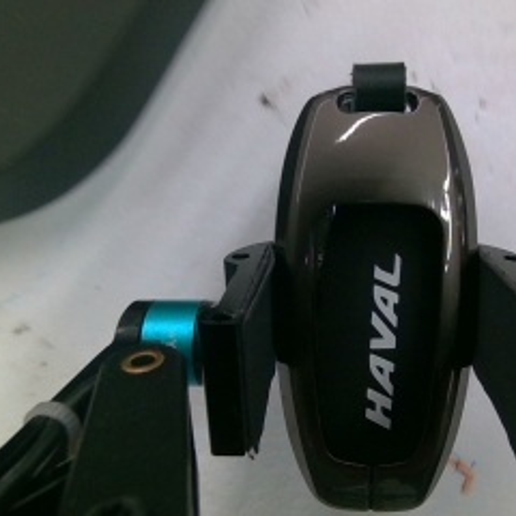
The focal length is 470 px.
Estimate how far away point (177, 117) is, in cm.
16.6
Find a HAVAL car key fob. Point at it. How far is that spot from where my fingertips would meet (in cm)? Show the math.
Where the fingertips would meet: at (366, 289), depth ≈ 11.4 cm
HAVAL car key fob: at (375, 218), depth ≈ 8.1 cm
Ahead = object depth - fingertip depth = 8.1 - 11.4 = -3.3 cm
Right of the fingertips ≈ -0.1 cm
Down from the fingertips ≈ -1.4 cm
Distance = sqrt(ahead^2 + right^2 + down^2) = sqrt((-3.3)^2 + (-0.1)^2 + (-1.4)^2) = 3.6 cm
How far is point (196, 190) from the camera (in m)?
0.162
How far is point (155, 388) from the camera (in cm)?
6.0
